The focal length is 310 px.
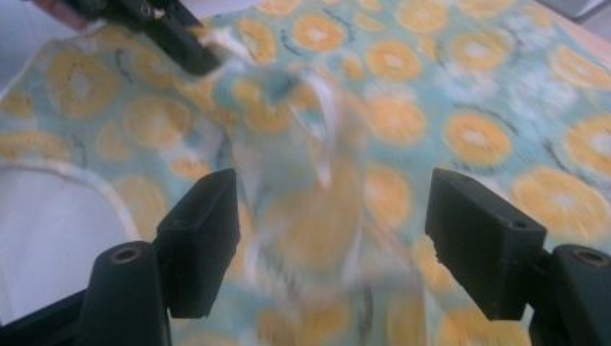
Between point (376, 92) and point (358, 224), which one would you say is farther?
point (376, 92)

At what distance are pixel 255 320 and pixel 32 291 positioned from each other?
125 millimetres

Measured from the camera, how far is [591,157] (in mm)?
203

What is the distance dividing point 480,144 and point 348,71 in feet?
0.38

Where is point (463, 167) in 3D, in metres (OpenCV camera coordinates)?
(0.105, -0.003, 0.208)

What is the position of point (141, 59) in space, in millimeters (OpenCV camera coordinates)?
(-122, -84, 232)

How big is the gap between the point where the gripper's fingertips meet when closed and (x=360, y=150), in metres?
0.11

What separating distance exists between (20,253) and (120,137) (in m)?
0.09

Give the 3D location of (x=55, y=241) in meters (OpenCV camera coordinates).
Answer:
(-0.148, 0.041, 0.185)

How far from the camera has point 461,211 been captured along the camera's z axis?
0.08 metres

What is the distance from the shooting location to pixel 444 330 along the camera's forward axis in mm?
160

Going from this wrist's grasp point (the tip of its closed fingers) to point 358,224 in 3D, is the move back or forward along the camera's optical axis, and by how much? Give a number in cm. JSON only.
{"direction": "forward", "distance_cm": 7.1}

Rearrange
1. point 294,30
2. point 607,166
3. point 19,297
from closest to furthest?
point 19,297 < point 607,166 < point 294,30

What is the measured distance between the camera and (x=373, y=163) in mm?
210

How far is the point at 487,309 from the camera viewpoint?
74 millimetres

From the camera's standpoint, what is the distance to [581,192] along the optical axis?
192 mm

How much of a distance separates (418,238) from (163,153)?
16.9 cm

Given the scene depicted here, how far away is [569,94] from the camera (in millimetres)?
223

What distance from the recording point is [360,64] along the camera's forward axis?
260 millimetres

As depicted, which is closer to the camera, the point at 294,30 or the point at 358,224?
the point at 358,224

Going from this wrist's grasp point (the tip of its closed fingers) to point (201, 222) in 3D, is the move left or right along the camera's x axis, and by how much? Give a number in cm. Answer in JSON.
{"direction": "left", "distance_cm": 3.2}

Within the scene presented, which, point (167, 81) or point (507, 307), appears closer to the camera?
point (507, 307)

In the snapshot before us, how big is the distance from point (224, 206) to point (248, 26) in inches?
9.22

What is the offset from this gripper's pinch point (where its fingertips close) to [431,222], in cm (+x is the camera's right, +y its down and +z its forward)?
(3.1, 0.9, -1.3)

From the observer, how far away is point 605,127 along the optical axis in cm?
21.0

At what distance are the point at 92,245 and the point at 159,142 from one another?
0.07 m

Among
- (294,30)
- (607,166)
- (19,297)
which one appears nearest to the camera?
(19,297)
